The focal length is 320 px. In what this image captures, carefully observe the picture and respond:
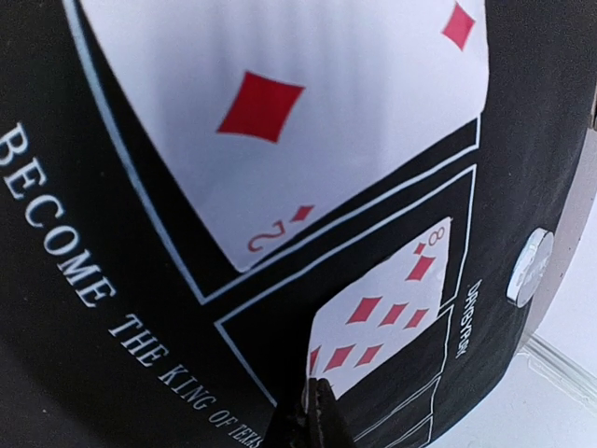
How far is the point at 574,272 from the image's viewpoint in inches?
17.47

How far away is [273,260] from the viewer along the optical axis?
0.225 feet

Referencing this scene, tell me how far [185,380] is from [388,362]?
92 mm

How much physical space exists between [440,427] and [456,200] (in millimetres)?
283

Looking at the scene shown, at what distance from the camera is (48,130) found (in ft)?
0.114

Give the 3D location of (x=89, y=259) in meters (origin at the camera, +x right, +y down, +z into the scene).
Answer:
(-0.037, 0.007, 0.046)

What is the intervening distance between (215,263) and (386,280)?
5.7 cm

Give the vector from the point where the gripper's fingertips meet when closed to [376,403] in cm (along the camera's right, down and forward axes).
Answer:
(3.7, 4.2, 5.4)

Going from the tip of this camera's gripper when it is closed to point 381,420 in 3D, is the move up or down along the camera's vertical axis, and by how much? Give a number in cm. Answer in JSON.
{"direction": "down", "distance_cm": 6.8}

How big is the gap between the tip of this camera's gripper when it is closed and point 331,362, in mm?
14

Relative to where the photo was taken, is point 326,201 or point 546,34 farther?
point 546,34

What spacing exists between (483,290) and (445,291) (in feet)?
0.170

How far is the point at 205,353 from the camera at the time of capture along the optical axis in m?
0.069

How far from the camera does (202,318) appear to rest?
0.211ft

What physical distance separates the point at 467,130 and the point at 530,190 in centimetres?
8.7

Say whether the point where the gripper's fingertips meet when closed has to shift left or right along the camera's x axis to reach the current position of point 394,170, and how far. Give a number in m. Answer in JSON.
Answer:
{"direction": "right", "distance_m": 0.021}

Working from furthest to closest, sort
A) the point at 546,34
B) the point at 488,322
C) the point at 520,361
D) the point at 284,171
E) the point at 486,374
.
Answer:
the point at 520,361
the point at 486,374
the point at 488,322
the point at 546,34
the point at 284,171

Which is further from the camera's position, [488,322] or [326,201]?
[488,322]

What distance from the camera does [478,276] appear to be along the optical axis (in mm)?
142

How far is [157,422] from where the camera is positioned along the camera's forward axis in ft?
0.233

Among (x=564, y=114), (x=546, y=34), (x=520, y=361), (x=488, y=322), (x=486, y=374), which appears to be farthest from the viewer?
(x=520, y=361)

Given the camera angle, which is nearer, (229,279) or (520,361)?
(229,279)

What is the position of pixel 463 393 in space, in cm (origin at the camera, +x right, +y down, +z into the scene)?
(15.3, 16.3, 24.5)

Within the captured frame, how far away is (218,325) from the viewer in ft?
0.221

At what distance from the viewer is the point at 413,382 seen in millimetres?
161

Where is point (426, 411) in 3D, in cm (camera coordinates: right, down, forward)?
(10.1, 15.3, 21.2)

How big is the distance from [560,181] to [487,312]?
0.104m
